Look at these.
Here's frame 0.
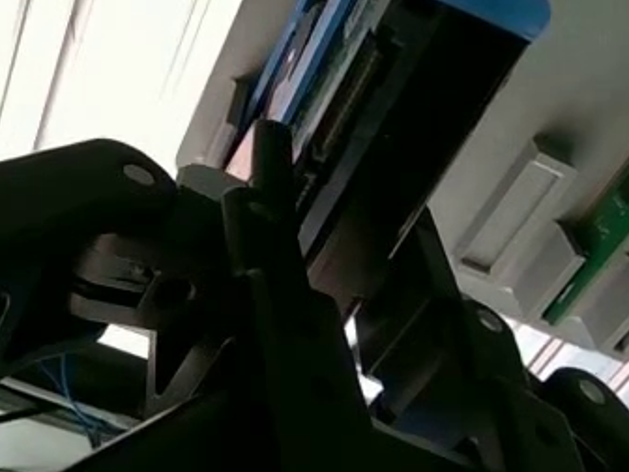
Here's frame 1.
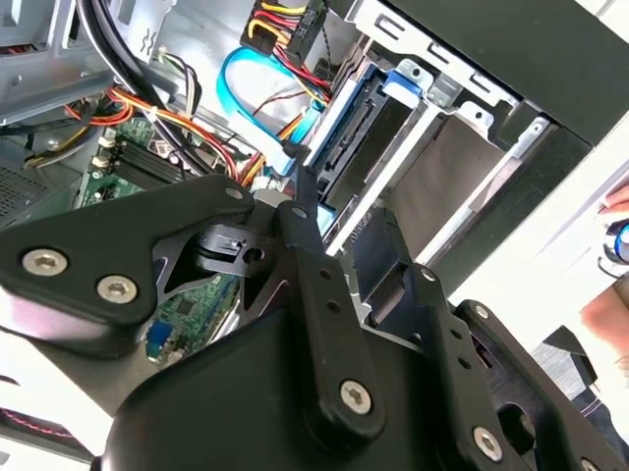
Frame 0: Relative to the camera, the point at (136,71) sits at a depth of 27.4 cm.
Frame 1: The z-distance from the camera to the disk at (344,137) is 19.3 cm.
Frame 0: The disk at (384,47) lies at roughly 11.6 cm from the camera.
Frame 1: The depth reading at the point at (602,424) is 52.6 cm.
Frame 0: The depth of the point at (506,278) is 30.5 cm.
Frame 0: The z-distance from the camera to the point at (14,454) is 133.4 cm.
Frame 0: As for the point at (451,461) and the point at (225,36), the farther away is the point at (225,36).
